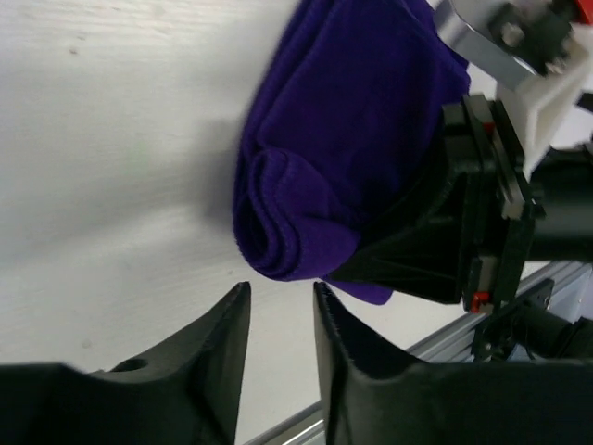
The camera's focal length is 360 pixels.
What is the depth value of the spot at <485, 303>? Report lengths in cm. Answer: roughly 19.0 cm
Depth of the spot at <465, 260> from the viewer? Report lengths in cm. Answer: roughly 17.9 cm
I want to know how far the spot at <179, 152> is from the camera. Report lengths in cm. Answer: roughly 18.4 cm
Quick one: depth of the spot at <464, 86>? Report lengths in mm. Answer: roughly 248 mm
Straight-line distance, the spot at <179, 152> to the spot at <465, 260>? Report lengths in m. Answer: roughly 0.154 m
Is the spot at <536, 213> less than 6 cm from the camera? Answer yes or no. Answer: no
